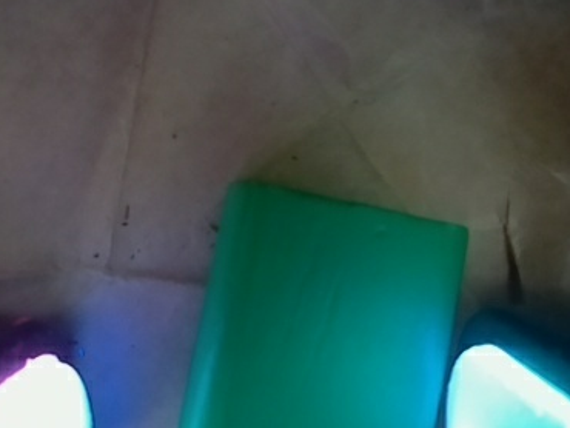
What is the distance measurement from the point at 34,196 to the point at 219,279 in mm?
34

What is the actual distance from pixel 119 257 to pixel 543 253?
0.280ft

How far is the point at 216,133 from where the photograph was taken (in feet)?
0.297

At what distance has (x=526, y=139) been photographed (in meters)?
0.104

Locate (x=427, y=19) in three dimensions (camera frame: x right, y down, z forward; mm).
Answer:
(28, -38, 97)

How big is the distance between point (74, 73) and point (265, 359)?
0.185 ft

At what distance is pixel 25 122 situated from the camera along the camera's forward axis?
0.080 m

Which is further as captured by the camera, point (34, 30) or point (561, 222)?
point (561, 222)

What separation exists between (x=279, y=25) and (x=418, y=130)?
1.40 inches

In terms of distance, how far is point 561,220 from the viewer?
0.108m

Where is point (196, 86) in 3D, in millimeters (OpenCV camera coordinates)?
(-16, -23, 88)

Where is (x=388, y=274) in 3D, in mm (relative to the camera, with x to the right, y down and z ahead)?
(17, 10, 84)

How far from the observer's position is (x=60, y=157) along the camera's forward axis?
0.269 feet

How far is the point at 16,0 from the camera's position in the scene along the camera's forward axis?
7.7 cm

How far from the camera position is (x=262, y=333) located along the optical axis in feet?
0.265

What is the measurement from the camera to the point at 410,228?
0.084 metres

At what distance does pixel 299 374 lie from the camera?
82 mm

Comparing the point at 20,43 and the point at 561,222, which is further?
the point at 561,222

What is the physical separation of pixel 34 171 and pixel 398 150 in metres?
0.069
